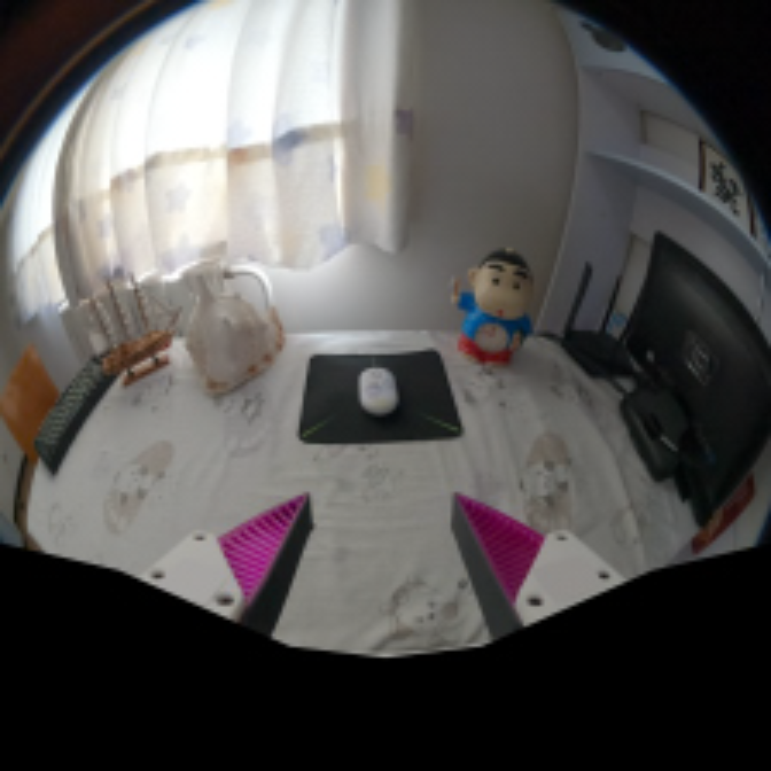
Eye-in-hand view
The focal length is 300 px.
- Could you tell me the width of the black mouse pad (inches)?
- 9.9 inches
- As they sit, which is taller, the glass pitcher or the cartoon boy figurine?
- the cartoon boy figurine
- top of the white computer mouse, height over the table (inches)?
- 1.1 inches
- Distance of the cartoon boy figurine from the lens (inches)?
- 18.5 inches
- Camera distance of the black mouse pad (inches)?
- 18.4 inches
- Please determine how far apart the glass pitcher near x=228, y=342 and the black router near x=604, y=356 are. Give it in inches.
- 31.8 inches
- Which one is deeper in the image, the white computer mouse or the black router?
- the black router
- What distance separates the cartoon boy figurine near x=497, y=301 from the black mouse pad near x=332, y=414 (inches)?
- 13.0 inches
